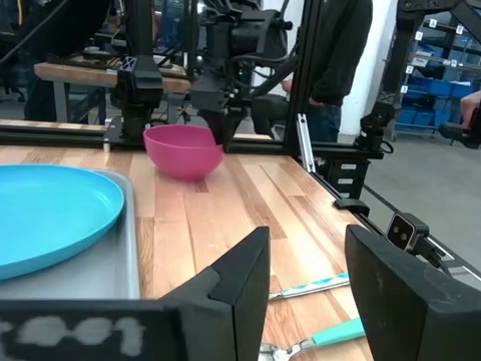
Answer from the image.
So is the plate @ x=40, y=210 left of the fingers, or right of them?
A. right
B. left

B

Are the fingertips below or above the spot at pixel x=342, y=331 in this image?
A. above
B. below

A

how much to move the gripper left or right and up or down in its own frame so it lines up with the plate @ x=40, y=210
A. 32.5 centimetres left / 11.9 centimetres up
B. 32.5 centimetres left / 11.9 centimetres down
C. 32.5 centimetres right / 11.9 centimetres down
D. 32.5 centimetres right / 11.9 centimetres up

B

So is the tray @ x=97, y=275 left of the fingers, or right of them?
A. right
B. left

B

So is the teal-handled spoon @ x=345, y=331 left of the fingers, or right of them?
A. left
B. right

B

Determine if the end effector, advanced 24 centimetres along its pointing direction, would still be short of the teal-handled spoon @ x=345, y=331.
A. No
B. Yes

A

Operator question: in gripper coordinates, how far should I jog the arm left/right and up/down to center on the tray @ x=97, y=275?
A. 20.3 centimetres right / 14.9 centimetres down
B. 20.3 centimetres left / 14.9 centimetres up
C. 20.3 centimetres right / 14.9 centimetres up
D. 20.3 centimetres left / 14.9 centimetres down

D

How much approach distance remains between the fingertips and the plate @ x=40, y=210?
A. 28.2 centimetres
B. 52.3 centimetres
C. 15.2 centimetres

A

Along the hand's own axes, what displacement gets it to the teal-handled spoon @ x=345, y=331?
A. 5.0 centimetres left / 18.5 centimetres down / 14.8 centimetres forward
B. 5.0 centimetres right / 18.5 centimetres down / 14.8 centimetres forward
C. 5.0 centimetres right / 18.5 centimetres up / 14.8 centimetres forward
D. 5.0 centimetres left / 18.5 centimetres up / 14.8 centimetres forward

B

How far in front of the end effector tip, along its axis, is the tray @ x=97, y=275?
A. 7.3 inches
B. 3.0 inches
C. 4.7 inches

A

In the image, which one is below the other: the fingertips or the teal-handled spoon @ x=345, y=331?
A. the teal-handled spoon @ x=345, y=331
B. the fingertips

A

